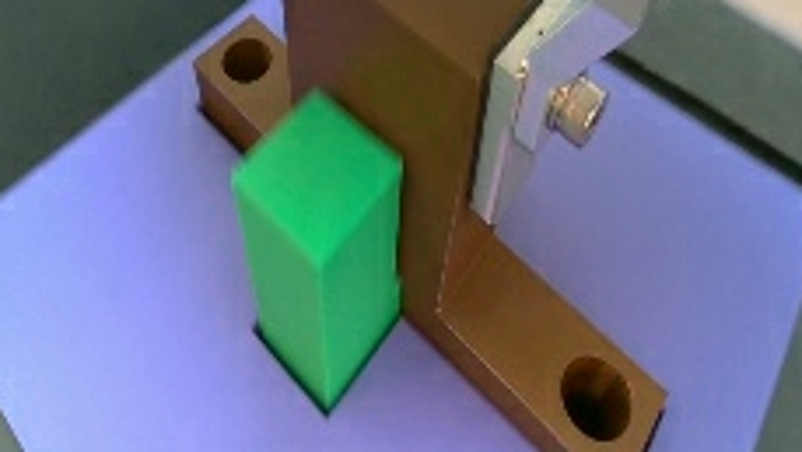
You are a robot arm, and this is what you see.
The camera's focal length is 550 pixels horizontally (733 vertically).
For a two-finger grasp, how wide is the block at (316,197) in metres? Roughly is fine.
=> 0.04
